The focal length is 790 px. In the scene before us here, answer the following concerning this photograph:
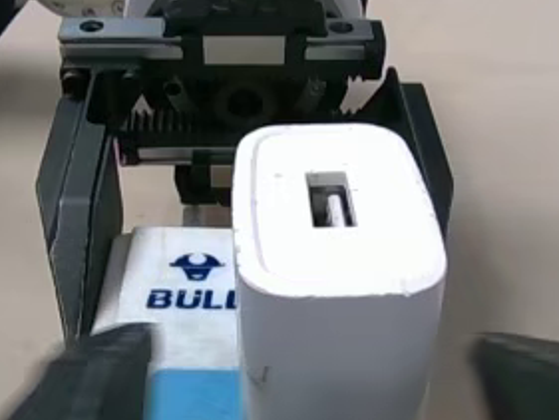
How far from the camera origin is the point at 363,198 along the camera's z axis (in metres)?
0.101

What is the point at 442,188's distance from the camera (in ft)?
0.517

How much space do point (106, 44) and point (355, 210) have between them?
0.094 metres

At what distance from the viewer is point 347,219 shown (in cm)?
10.2

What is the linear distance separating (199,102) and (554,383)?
0.117 meters

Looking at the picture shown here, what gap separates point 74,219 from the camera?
14.9cm

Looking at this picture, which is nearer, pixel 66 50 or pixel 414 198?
pixel 414 198

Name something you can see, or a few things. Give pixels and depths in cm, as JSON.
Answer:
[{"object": "charger", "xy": [337, 333], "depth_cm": 8.8}]

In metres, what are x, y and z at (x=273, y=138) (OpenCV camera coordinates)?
(-0.001, -0.010, 0.111)

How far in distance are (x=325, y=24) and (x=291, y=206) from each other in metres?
0.084

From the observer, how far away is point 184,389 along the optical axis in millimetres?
122

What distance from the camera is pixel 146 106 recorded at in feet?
0.615

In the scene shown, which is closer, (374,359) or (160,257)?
(374,359)

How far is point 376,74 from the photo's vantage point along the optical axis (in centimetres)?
17.9

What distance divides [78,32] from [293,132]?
81 millimetres

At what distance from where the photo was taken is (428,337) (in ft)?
0.296

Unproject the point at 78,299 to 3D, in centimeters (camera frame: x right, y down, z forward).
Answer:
(-3.7, 1.6, 14.2)

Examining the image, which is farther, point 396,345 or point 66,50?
point 66,50
